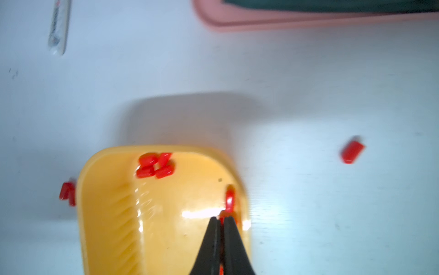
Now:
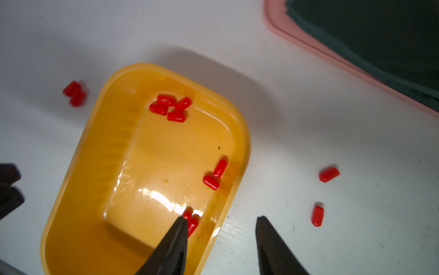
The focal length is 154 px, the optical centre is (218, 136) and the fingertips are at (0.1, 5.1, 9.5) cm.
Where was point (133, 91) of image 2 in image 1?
[110, 172]
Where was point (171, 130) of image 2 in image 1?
[168, 185]
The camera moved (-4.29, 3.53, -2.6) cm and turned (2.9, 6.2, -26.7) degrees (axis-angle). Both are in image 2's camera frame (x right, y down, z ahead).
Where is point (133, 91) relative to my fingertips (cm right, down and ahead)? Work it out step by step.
Match in image 1: (110, 172)
Lens distortion: small
Without the rotation = (110, 172) rotated by (-2.9, -6.2, 26.7) degrees = (76, 122)
Disparity in x = 76 − 133 = -57 px
Pixels from centre = 76 − 218 = -142 px
Depth = (focal length × move right − pixels from centre × move ahead) ÷ disparity = (154 × (-4.29) − (-142) × (-2.6)) ÷ (-57) = (-660.66 − 369.2) ÷ (-57) = -1029.86 ÷ (-57) = 18.1 cm
Right of the camera ≈ -10.1 cm
Down from the camera ≈ -4.9 cm
From the fingertips = (right, down, depth) − fingertips = (-10.1, -4.9, 18.1) − (0.1, 5.1, 9.5) = (-10.2, -10.0, 8.6) cm
Would closing now pinch that exact spot? no
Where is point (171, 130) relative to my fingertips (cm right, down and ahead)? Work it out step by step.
Match in image 1: (168, 185)
Lens distortion: small
Without the rotation = (168, 185) rotated by (-2.9, -6.2, 26.7) degrees = (129, 162)
Disparity in x = 129 − 171 = -42 px
Pixels from centre = 129 − 218 = -89 px
Depth = (focal length × move right − pixels from centre × move ahead) ÷ disparity = (154 × (-4.29) − (-89) × (-2.6)) ÷ (-42) = (-660.66 − 231.4) ÷ (-42) = -892.06 ÷ (-42) = 21.2 cm
Right of the camera = (x − centre x) × depth ÷ focal length = (171 − 218) × 21.2 ÷ 154 = -6.5 cm
Down from the camera = (y − centre y) × depth ÷ focal length = (130 − 136) × 21.2 ÷ 154 = -0.8 cm
From the fingertips = (right, down, depth) − fingertips = (-6.5, -0.8, 21.2) − (0.1, 5.1, 9.5) = (-6.6, -5.9, 11.7) cm
Would closing now pinch that exact spot? no
